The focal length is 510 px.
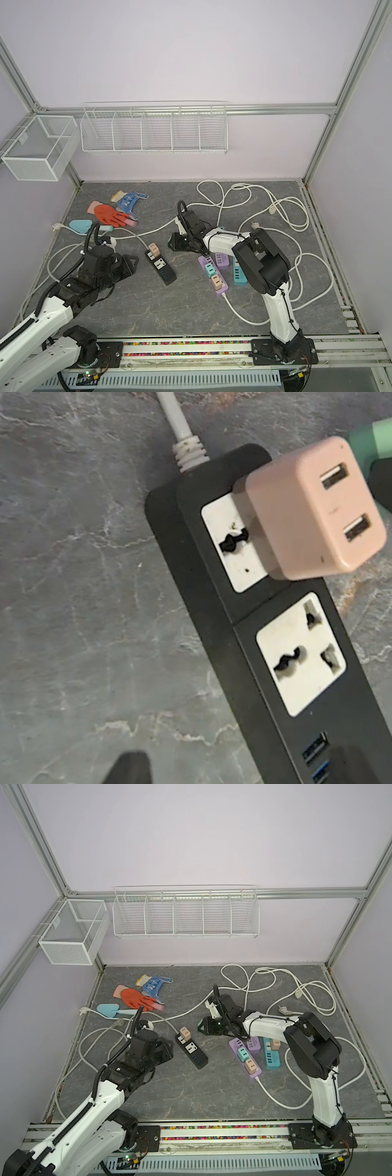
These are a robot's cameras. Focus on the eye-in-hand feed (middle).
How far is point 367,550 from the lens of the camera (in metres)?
0.171

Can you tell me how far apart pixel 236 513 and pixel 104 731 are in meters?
0.091

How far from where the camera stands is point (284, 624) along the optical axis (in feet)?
0.688

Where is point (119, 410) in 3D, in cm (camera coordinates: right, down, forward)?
(-3.2, -7.2, 21.4)

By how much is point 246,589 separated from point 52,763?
0.090 m

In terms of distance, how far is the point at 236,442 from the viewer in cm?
23.9

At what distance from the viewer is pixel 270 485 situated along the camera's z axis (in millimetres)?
174

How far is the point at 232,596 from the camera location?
0.654 ft

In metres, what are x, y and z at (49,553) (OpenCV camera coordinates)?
(-0.055, -0.014, 0.200)

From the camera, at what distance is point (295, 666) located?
21.2 centimetres

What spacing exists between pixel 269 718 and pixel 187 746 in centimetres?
3.8

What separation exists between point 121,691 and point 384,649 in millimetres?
141

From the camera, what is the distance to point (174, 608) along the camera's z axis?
0.730ft

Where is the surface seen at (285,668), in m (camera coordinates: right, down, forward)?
(0.037, 0.029, 0.213)

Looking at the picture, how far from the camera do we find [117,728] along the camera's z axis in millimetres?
211

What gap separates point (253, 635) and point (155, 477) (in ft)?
0.246

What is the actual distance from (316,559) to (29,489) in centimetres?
11.0

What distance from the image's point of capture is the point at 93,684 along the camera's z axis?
20.7 cm
